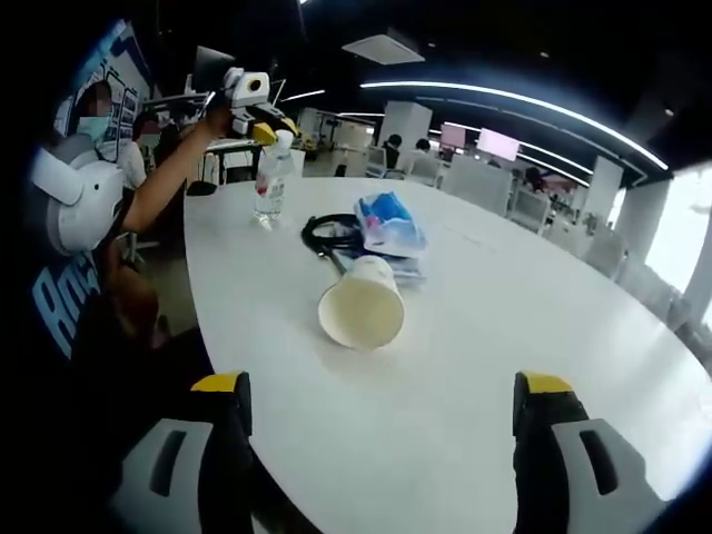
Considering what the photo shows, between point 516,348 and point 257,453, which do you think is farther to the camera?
point 516,348

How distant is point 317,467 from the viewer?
11.5cm

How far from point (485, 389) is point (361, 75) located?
5.567 metres

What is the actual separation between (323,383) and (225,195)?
0.631m

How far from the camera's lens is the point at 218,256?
0.973 feet

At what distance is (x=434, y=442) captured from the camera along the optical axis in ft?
0.476

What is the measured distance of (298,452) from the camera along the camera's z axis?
0.398 ft

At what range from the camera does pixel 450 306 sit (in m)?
0.306

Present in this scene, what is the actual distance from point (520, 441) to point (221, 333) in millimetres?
245

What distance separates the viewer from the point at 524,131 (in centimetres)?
366.6

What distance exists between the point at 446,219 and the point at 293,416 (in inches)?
26.24

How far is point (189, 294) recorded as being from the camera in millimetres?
219

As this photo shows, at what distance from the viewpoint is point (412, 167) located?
290.7 cm

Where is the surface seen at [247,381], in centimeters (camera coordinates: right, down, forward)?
(-6.2, 5.1, 9.2)

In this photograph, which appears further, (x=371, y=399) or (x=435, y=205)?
(x=435, y=205)

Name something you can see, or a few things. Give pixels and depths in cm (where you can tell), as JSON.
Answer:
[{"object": "paper cup", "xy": [361, 303], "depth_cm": 19.4}, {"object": "blue tissue pack", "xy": [385, 220]}, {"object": "black cable", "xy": [332, 231]}, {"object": "white oval table", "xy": [534, 334], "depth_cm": 28.1}]

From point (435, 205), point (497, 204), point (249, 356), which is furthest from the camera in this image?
point (497, 204)

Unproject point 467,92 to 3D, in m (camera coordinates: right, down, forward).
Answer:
(1.820, -3.619, 3.440)
